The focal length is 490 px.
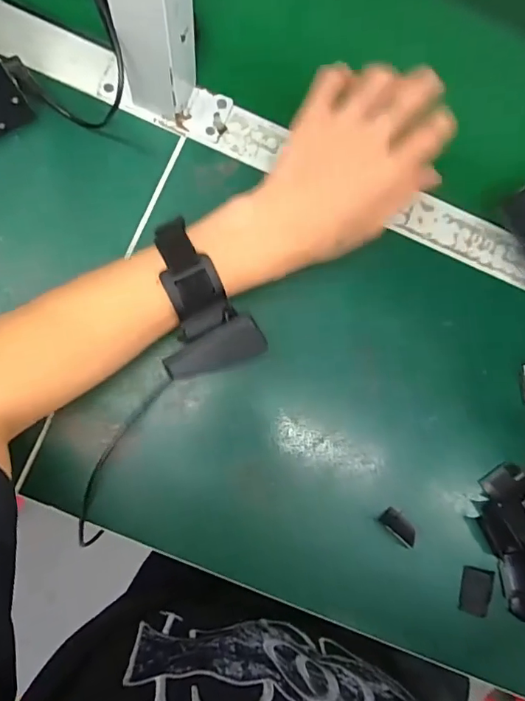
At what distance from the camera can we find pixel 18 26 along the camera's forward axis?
38.0cm

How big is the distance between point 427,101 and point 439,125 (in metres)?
0.023

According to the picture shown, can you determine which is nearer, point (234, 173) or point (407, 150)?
point (407, 150)

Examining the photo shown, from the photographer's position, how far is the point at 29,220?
37.1 cm

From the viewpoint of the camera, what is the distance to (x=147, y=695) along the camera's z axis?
0.227 m

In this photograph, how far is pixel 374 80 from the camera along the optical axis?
31.5 cm

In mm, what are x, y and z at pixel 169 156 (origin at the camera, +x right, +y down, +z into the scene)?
(-73, -153, 388)

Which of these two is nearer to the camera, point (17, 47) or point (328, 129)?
point (328, 129)

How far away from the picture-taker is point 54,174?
1.230 feet

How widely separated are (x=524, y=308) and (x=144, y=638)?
370 mm

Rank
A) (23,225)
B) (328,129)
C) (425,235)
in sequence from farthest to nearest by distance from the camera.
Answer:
(425,235) > (23,225) > (328,129)

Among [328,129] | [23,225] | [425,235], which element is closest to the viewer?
[328,129]

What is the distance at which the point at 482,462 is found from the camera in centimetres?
39.5

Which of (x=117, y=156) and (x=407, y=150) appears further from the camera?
(x=117, y=156)

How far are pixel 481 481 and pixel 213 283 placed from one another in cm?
26.2

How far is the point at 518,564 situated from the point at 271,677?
0.220m

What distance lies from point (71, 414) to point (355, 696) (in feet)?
0.853

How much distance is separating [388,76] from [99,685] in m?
0.376

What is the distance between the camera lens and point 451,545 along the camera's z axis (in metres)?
0.387

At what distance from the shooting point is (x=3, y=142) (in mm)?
373

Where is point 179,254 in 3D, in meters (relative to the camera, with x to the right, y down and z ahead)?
(-0.053, -0.062, 0.317)

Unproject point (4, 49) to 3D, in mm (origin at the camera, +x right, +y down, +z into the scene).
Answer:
(-195, -227, 372)

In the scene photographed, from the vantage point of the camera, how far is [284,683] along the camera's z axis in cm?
26.5
